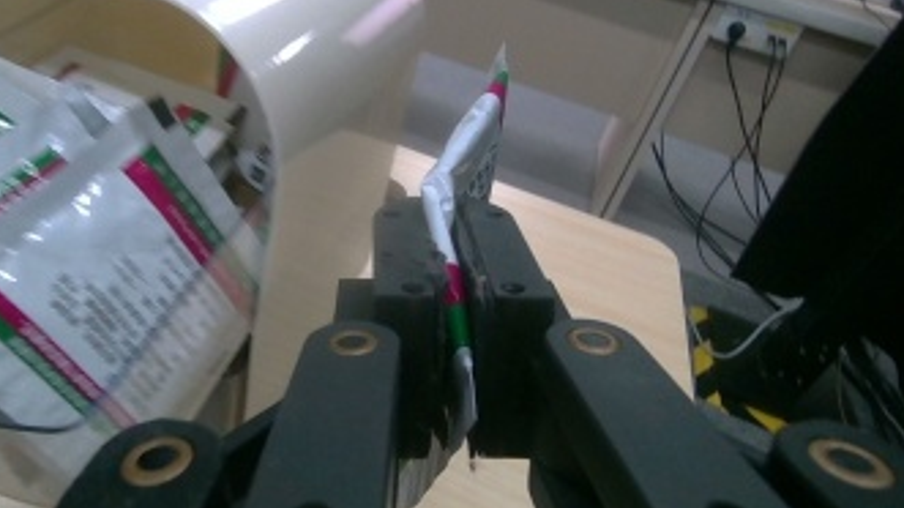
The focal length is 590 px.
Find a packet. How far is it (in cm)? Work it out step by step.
Position in the image: (83, 309)
Opposite edges: (17, 210), (177, 410)
Size in the image = √((177 − 17)² + (410 − 210)²) = 256 px
Actual size ≈ 6.8 cm
Depth = focal length × actual size ÷ size in the image = 590 × 6.8 ÷ 256 = 15.7 cm
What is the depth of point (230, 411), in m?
0.230
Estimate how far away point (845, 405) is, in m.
1.283
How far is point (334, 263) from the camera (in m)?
0.283
